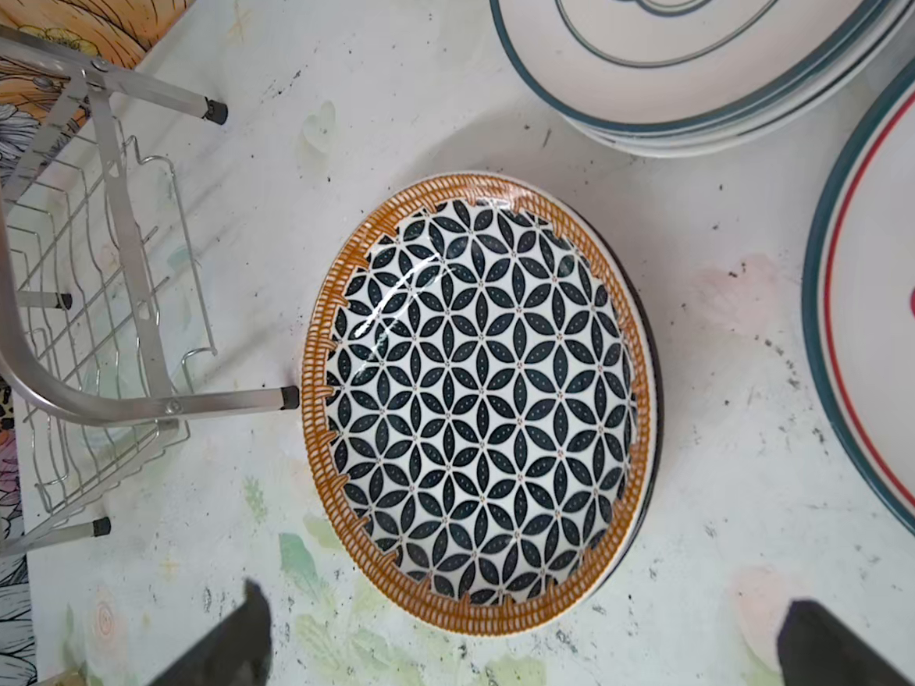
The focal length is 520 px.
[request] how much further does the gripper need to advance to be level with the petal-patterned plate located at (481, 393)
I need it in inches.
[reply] 6.9
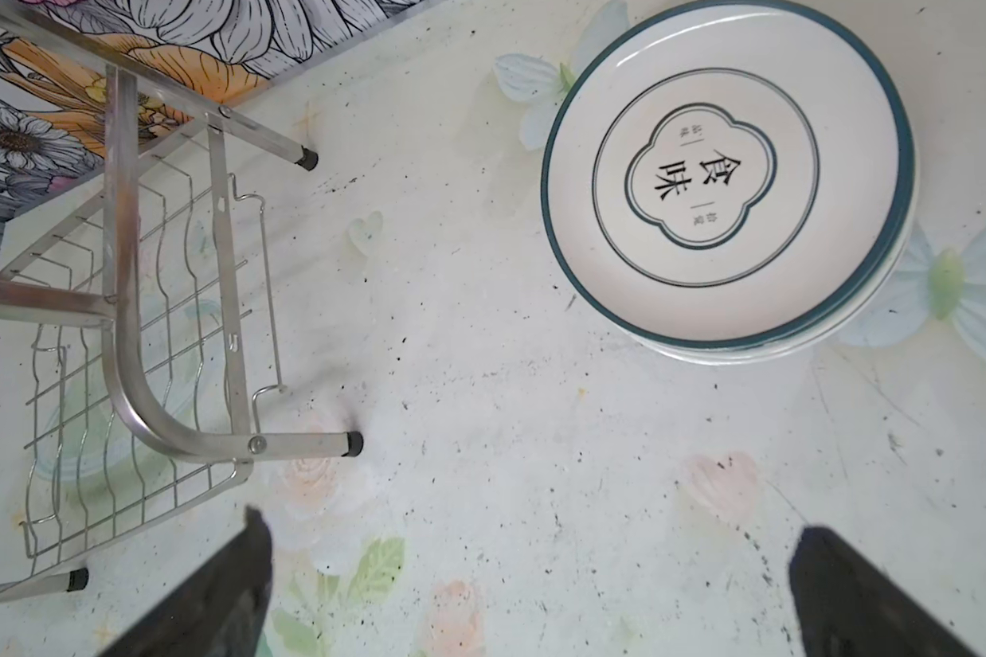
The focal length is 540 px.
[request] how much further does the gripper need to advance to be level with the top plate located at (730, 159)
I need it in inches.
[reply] 8.4
